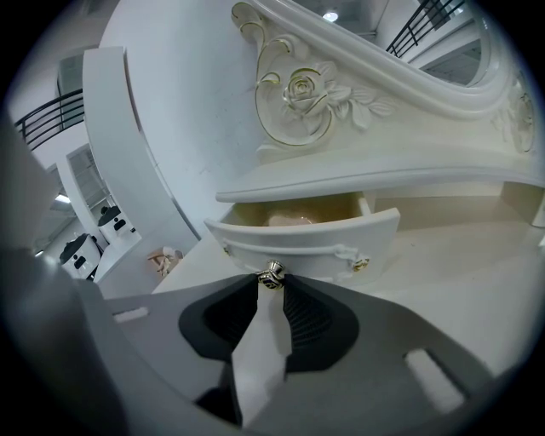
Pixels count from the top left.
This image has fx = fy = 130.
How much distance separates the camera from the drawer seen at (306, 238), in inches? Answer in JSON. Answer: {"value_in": 3.7}
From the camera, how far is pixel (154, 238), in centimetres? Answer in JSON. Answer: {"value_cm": 52.1}
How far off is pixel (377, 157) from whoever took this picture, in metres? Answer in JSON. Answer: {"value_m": 0.108}
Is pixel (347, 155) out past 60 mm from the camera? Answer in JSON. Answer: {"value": true}
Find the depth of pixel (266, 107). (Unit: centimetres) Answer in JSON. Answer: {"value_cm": 17.7}
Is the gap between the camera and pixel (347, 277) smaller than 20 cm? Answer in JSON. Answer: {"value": true}
